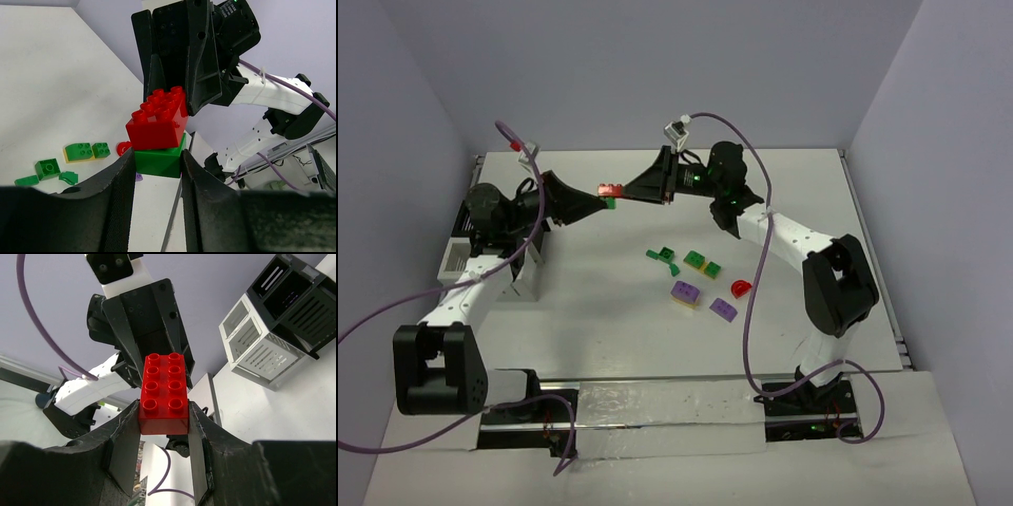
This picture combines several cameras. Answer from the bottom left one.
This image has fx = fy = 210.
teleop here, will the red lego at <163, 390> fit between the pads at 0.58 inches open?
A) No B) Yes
A) No
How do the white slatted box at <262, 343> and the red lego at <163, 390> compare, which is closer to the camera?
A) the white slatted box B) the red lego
B) the red lego
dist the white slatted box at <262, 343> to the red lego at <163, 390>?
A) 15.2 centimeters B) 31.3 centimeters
B) 31.3 centimeters
